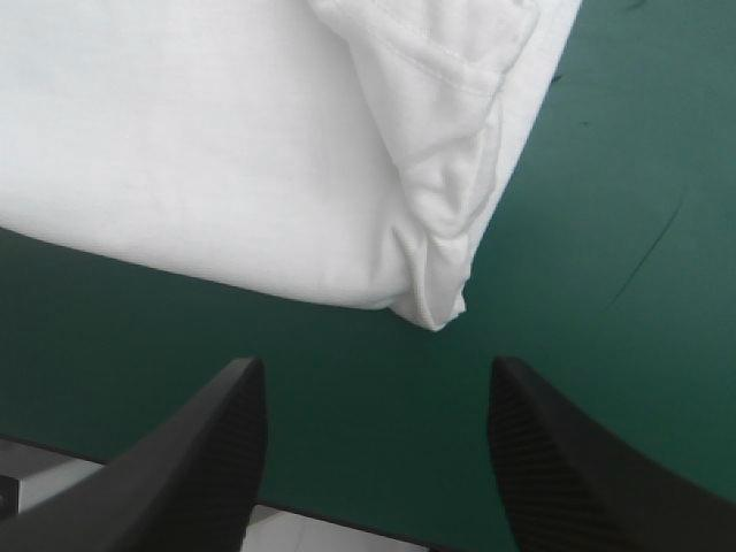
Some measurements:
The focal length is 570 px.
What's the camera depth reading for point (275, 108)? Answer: I'd say 188 mm.
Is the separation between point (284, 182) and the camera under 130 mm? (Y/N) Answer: N
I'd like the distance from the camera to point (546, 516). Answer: 89 mm, roughly.
